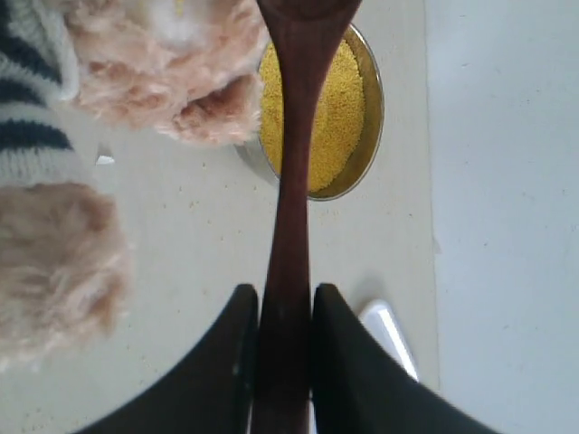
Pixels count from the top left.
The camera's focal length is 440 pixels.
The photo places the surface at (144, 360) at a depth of 0.31 meters.
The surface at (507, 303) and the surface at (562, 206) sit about 0.13 meters from each other.
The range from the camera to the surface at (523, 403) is 0.53 meters.
